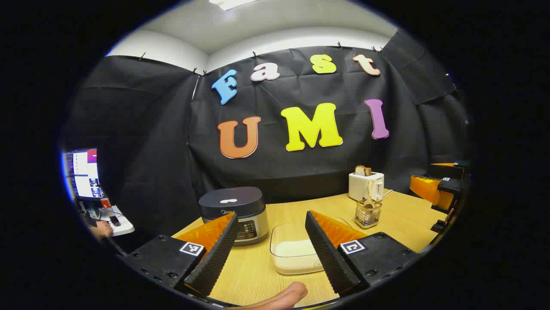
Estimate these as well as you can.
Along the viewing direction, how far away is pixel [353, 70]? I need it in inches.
25.5
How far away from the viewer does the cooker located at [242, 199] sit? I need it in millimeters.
363
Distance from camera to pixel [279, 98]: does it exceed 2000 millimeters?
No.
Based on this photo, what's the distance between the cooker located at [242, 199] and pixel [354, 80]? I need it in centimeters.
98.6
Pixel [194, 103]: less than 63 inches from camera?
Yes.
